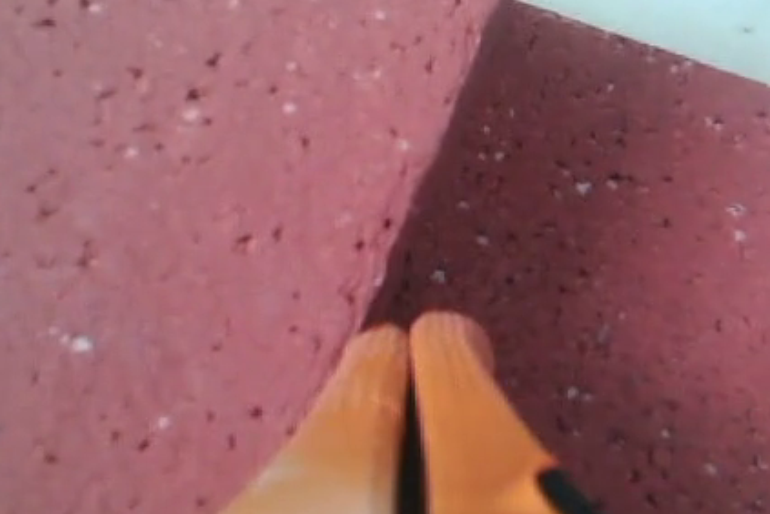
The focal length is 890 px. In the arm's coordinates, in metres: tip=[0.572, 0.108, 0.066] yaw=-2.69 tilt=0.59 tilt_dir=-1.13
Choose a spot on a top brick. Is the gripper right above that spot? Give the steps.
Top brick: pixel (111, 77)
Spot straight below the gripper: (414, 386)
Offset right in the picture ≈ -0.043 m
Offset up in the picture ≈ 0.041 m
Picture right, in the arm's axes = (cos(yaw), sin(yaw)) = (cos(-2.69), sin(-2.69)) = (-0.900, -0.436)
Picture up, in the arm's axes = (-sin(yaw), cos(yaw)) = (0.436, -0.900)
Move = offset right × picture right + offset up × picture up = -0.043 × (-0.900, -0.436) + 0.041 × (0.436, -0.900) = (0.057, -0.018) m
Target = tip + move = (0.572, 0.108) + (0.057, -0.018) = (0.629, 0.090) m
Distance to move = √(0.057² + (-0.018)²) = 0.060 m
Lined up (within 0.02 m)? 0.060 ≥ 0.02, so no
